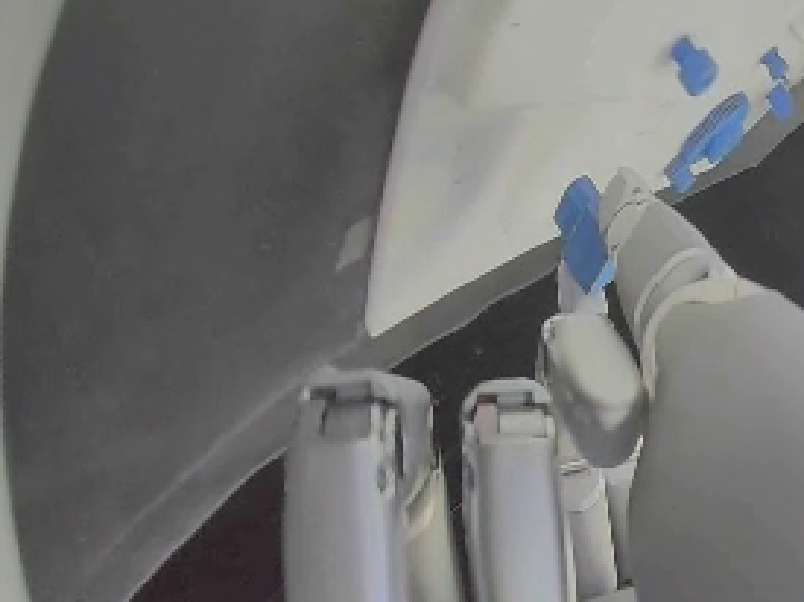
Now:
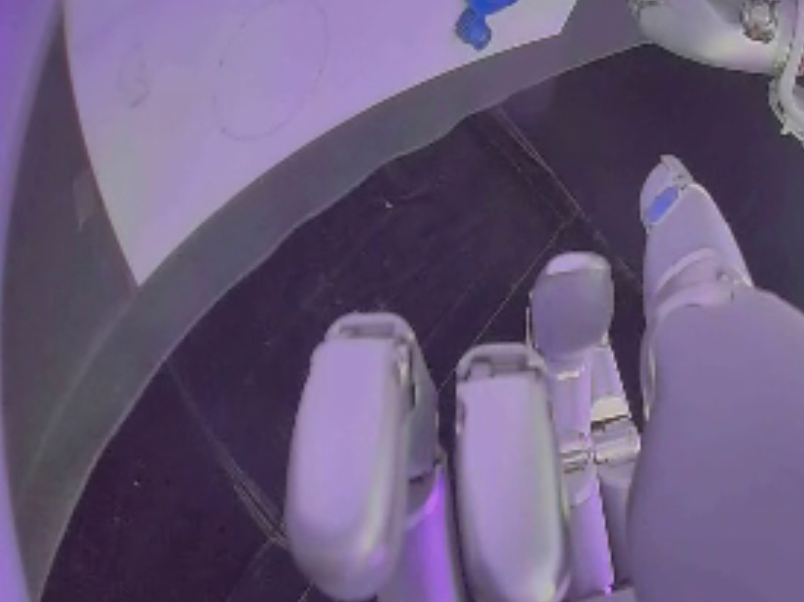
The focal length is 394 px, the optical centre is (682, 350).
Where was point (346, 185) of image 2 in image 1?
[536, 273]
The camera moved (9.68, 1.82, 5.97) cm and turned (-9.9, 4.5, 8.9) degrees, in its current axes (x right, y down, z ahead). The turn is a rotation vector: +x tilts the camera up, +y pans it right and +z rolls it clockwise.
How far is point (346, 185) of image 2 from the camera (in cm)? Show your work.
Same point in image 1: (536, 273)
Lens distortion: too large to triangulate
Depth by eye ≈ 21.4 cm
